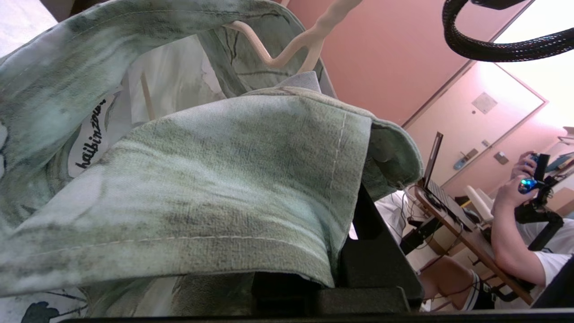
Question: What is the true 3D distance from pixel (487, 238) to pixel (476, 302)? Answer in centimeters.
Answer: 32

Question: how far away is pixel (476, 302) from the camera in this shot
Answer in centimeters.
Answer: 131

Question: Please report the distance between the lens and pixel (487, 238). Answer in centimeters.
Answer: 123

